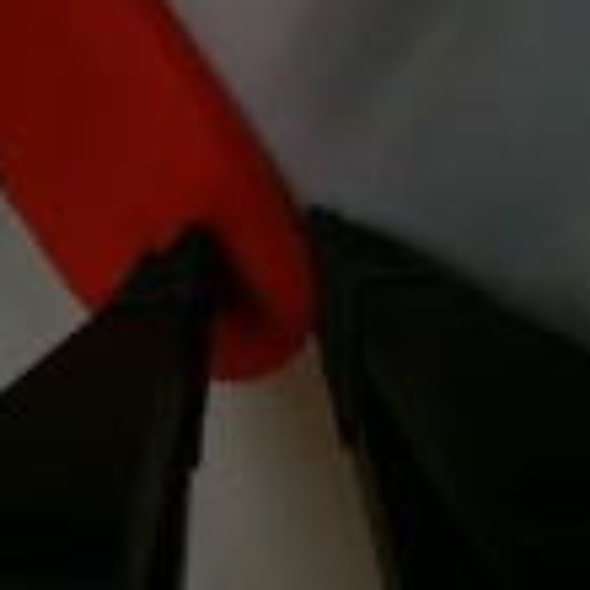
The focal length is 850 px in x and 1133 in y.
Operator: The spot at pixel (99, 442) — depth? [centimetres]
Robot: 8.3 centimetres
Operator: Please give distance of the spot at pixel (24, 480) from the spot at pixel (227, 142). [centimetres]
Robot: 6.6 centimetres
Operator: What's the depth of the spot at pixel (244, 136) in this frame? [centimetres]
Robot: 13.4 centimetres
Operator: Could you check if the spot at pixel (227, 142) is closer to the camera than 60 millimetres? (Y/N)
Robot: N
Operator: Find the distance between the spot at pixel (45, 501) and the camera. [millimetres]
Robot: 75 millimetres
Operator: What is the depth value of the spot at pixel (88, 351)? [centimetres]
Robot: 10.0 centimetres
